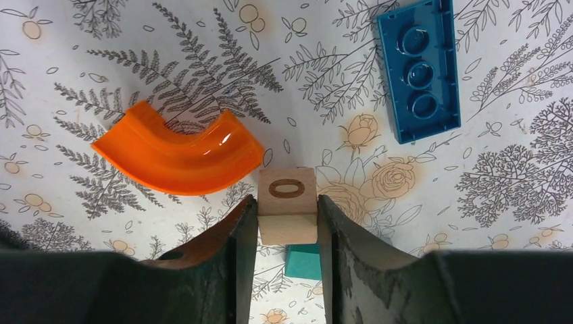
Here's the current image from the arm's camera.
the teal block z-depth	8 inches
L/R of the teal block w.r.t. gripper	right
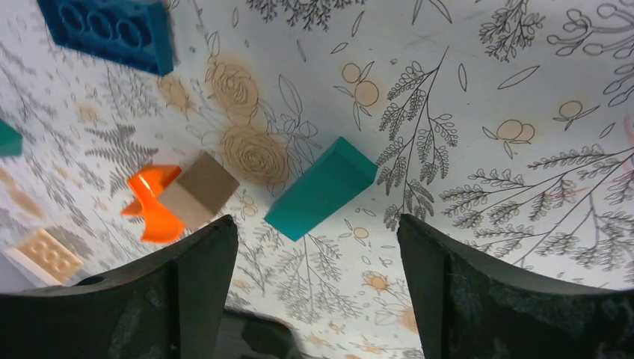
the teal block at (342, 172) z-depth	6 inches
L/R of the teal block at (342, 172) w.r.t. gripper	right
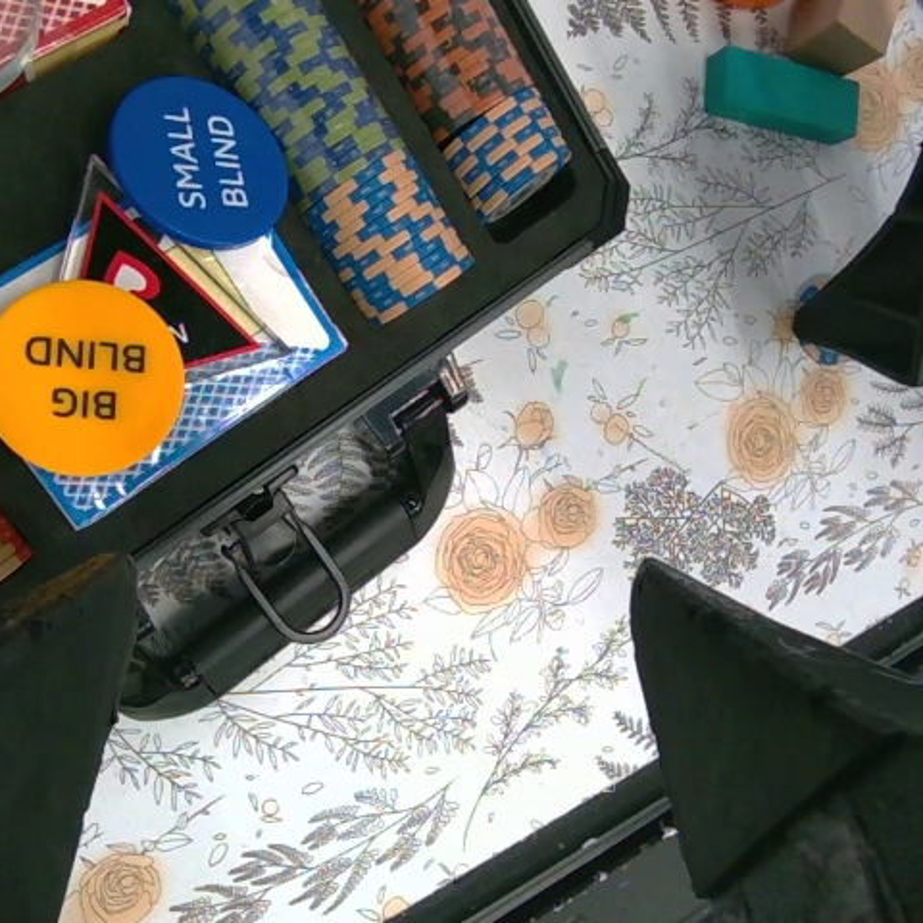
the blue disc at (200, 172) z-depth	9 inches
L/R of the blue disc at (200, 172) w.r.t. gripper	left
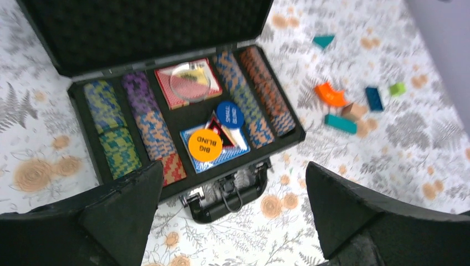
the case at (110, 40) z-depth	13 inches
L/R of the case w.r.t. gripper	left
